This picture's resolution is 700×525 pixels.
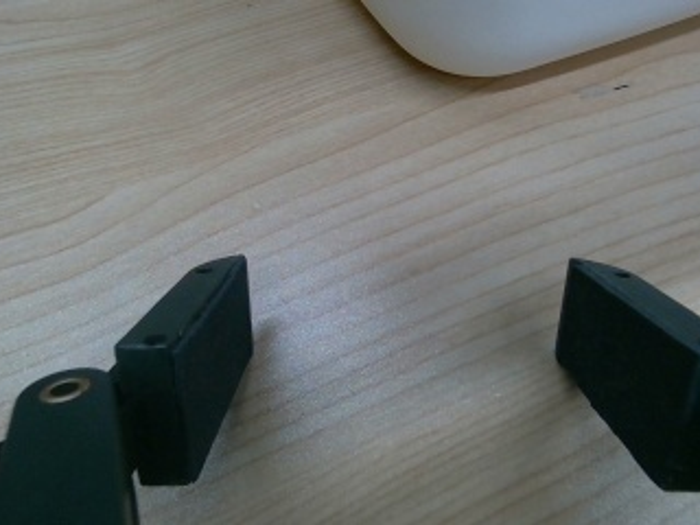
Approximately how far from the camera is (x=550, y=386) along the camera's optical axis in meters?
0.101

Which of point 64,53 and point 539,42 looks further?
point 64,53

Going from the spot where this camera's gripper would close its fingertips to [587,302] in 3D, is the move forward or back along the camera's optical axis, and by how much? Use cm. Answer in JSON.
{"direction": "back", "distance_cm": 3.2}

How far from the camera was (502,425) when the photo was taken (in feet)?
0.319

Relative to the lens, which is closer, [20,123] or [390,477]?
[390,477]

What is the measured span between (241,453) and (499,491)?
0.051m

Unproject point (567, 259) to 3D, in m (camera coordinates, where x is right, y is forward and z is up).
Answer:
(0.054, 0.116, 0.001)

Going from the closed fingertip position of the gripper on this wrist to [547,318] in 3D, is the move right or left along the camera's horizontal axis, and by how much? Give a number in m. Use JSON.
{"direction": "right", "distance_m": 0.033}

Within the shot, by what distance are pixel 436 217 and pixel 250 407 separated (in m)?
0.064

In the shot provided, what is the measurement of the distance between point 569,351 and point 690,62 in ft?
0.393

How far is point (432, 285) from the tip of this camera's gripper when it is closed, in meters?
0.007

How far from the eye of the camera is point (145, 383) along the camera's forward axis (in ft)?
0.202

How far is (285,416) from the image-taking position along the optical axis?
0.099 metres

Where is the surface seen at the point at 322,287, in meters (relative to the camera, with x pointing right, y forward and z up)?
(-0.006, 0.113, -0.006)

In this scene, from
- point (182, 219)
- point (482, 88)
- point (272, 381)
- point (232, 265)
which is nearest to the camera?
point (232, 265)

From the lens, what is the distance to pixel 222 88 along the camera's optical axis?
0.146m

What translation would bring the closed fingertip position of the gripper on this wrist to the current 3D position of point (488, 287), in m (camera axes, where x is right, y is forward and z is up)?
(0.021, 0.000, 0.000)

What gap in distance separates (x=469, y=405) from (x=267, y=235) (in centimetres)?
6.2

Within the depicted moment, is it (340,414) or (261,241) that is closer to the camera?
(340,414)

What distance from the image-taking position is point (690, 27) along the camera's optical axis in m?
0.160

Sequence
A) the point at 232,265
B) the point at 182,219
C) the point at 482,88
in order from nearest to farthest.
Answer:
the point at 232,265 → the point at 182,219 → the point at 482,88

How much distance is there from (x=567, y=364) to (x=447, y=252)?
37 millimetres

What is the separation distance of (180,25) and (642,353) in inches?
6.53

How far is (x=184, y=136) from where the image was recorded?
0.136 m

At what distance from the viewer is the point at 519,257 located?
0.116m

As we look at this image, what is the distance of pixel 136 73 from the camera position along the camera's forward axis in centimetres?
14.9

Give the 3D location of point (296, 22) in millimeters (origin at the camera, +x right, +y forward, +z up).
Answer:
(-18, 161, 82)
